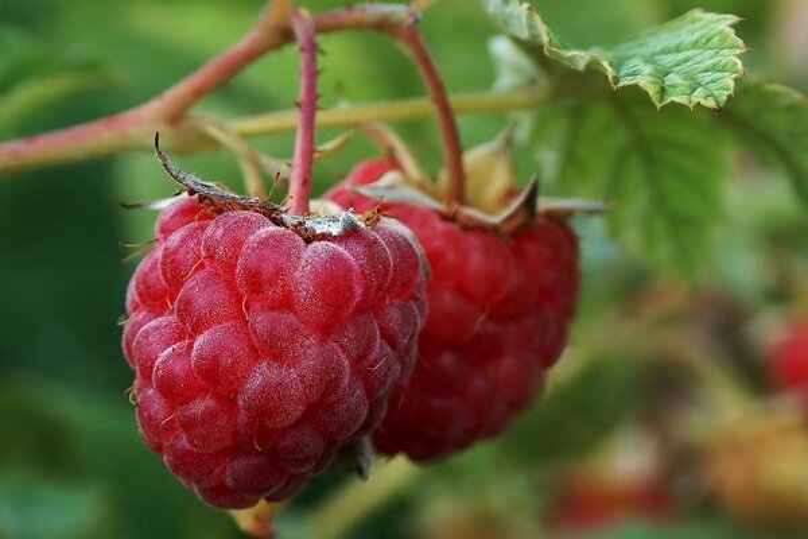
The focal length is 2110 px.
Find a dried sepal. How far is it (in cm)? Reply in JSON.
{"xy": [485, 174], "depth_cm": 15.0}
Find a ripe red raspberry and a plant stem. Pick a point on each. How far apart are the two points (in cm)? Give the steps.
Ripe red raspberry: at (265, 346), depth ≈ 12.5 cm
Plant stem: at (306, 115), depth ≈ 13.1 cm
Difference in the image plane ≈ 1.4 cm
Depth difference = 13.1 − 12.5 = 0.6 cm
Total distance = √(difference in the image plane² + depth difference²) = √(1.4² + 0.6²) = 1.5 cm
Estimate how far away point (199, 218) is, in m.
0.130
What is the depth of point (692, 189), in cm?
16.4
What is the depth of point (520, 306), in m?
0.142
